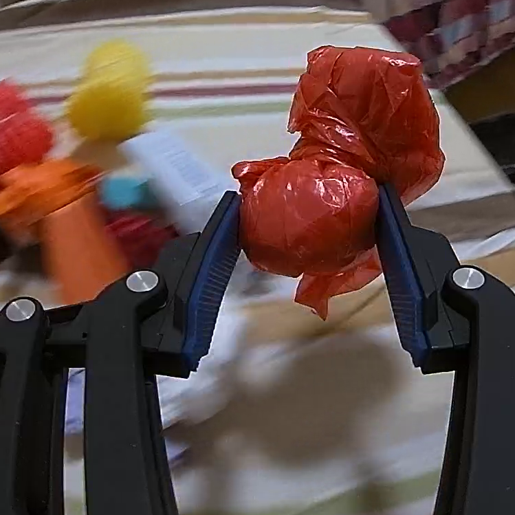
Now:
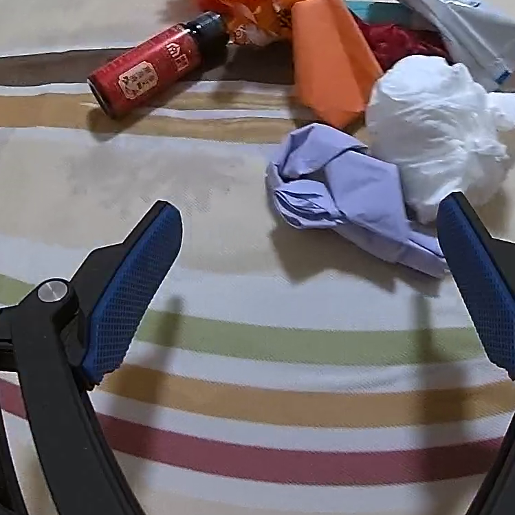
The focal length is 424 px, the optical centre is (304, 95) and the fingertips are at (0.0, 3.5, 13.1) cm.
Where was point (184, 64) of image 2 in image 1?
out of view
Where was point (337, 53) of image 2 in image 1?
[83, 260]
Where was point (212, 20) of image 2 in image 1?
out of view
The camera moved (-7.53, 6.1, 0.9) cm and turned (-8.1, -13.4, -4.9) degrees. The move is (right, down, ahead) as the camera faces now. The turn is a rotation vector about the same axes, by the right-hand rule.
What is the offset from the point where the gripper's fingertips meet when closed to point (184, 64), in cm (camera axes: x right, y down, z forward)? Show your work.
Same point in image 1: out of view, so can't triangulate
Depth by eye ≈ 19.1 cm
Right of the camera ≈ -5.6 cm
Down from the camera ≈ -1.4 cm
From the fingertips = (right, down, depth) - fingertips = (-5.6, -1.4, 19.1) - (0.0, 3.5, 13.1) = (-5.6, -4.9, 6.0) cm
Between the fingers? no
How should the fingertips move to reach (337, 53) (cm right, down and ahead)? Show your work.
Same point in image 1: (83, 260)
Lens distortion: too large to triangulate
Depth by eye ≈ 17.8 cm
Right of the camera = (x - centre x) · depth / focal length = (337 - 304) · 17.8 / 424 = 1.4 cm
Down from the camera = (y - centre y) · depth / focal length = (53 - 95) · 17.8 / 424 = -1.8 cm
From the fingertips = (right, down, depth) - fingertips = (1.4, -1.8, 17.8) - (0.0, 3.5, 13.1) = (1.4, -5.3, 4.7) cm
Between the fingers? no
